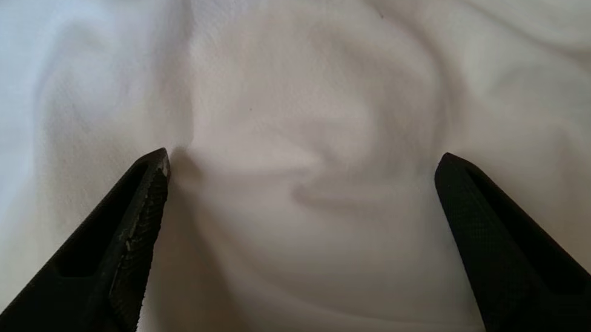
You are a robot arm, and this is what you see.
distance from camera to the spot at <290, 71> (millimetres):
139
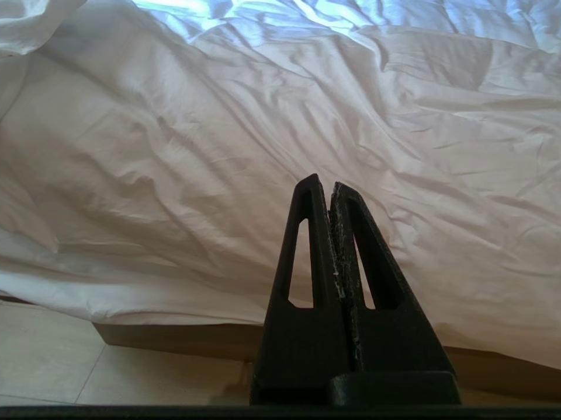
distance from camera to the spot at <111, 207> (millimetres):
436
